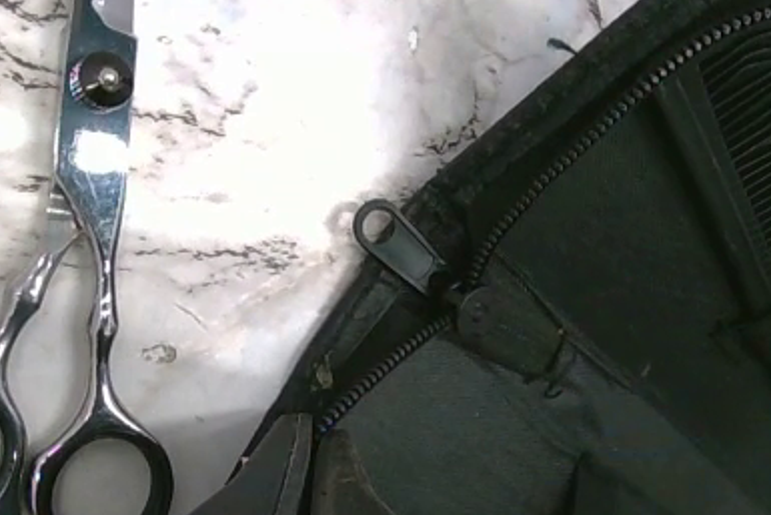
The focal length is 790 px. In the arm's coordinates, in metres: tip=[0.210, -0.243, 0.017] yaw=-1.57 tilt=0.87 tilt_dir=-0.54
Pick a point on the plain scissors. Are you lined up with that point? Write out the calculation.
Plain scissors: at (89, 191)
Where the gripper would land, going straight down: (289, 439)
Error right in the picture ≈ -0.038 m
Error up in the picture ≈ 0.047 m
Picture right, in the arm's axes = (cos(yaw), sin(yaw)) = (cos(-1.57), sin(-1.57)) = (0.001, -1.000)
Picture up, in the arm's axes = (-sin(yaw), cos(yaw)) = (1.000, 0.001)
Move = error right · picture right + error up · picture up = -0.038 · (0.001, -1.000) + 0.047 · (1.000, 0.001) = (0.047, 0.038) m
Goal = tip + move = (0.210, -0.243) + (0.047, 0.038) = (0.257, -0.205) m
Length of the move = √(0.047² + 0.038²) = 0.060 m
Lined up (within 0.02 m)? 0.060 ≥ 0.02, so no
